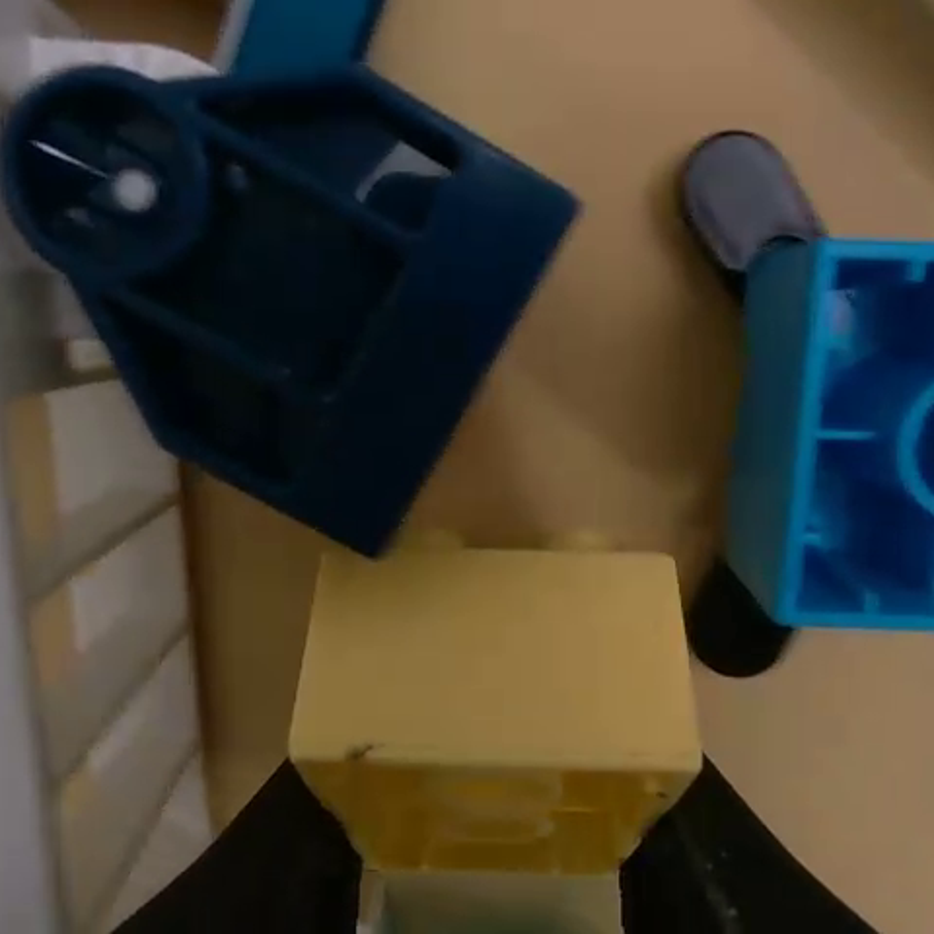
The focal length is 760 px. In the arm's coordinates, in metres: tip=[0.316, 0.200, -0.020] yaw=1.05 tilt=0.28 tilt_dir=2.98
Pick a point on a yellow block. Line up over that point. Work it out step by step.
Yellow block: pixel (493, 662)
Going straight down, the gripper lands at: (491, 749)
Error right in the image ≈ 0.003 m
Error up in the image ≈ 0.023 m
Image right, in the arm's axes = (cos(yaw), sin(yaw)) = (cos(1.05), sin(1.05)) = (0.498, 0.867)
Image up, in the arm's axes = (-sin(yaw), cos(yaw)) = (-0.867, 0.498)
Move = error right * image right + error up * image up = 0.003 * (0.498, 0.867) + 0.023 * (-0.867, 0.498) = (-0.018, 0.014) m
Target = tip + move = (0.316, 0.200) + (-0.018, 0.014) = (0.298, 0.214) m
Distance to move = sqrt((-0.018)^2 + 0.014^2) = 0.023 m
Lined up already (within 0.02 m)? 0.023 >= 0.02, so no
